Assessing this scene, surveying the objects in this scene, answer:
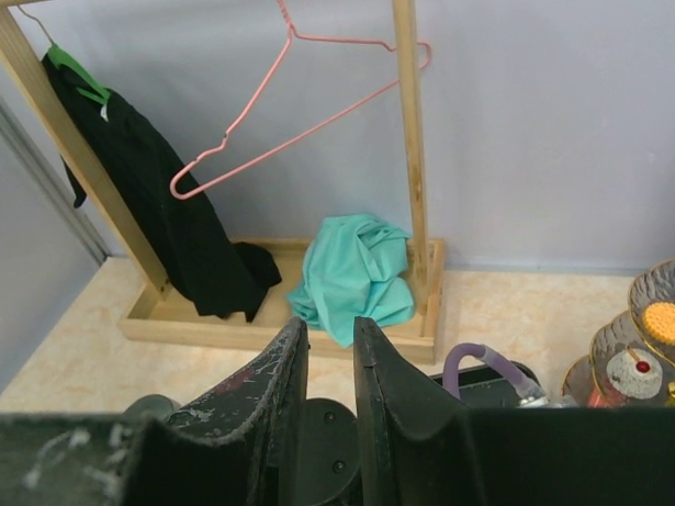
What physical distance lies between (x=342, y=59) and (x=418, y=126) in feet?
0.637

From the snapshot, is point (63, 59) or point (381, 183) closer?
point (63, 59)

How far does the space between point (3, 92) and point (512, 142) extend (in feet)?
2.918

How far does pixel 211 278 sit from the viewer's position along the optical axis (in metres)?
0.678

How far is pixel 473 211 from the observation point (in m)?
0.814

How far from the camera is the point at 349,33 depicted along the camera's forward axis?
0.655 m

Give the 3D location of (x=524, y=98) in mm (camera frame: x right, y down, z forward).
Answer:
(263, -218, 664)

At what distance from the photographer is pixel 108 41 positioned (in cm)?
74.7

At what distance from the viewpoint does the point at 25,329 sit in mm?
960

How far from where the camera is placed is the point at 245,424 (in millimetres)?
67

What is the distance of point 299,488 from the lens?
0.223 m

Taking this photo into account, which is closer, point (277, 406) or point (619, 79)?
point (277, 406)

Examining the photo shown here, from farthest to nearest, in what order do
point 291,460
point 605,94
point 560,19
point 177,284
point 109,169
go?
point 177,284
point 109,169
point 605,94
point 560,19
point 291,460

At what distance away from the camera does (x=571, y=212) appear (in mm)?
769

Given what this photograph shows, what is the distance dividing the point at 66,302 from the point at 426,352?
31.84 inches

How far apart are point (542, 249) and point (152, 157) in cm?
65.1

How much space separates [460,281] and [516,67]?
0.369 metres

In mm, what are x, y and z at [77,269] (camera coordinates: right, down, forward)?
(-590, 38, 1079)

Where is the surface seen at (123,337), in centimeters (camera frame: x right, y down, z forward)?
(-40.7, 16.1, 90.4)

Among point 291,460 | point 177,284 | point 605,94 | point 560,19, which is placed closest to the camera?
point 291,460

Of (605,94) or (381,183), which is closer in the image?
(605,94)

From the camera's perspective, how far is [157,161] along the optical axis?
0.570 m

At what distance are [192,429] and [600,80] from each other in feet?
2.352
